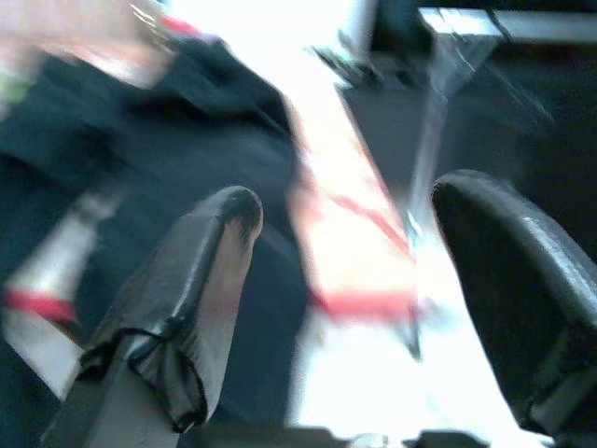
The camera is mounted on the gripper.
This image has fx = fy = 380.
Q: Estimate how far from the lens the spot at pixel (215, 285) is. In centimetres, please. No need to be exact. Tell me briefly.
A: Looks like 7 cm.
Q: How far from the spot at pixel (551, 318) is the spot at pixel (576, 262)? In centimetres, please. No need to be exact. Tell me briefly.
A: It's about 1 cm.
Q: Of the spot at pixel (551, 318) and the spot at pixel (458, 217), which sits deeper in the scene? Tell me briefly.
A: The spot at pixel (458, 217), by depth.
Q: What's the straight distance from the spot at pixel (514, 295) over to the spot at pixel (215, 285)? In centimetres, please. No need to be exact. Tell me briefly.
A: approx 5 cm
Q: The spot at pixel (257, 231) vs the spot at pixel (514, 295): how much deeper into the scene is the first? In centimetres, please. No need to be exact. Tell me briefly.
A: It's 4 cm deeper.
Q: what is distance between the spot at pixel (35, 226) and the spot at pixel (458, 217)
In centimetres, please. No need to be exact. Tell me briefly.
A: Around 25 cm, point to point.
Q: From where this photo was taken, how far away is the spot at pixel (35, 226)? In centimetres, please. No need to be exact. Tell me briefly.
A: 23 cm from the camera.
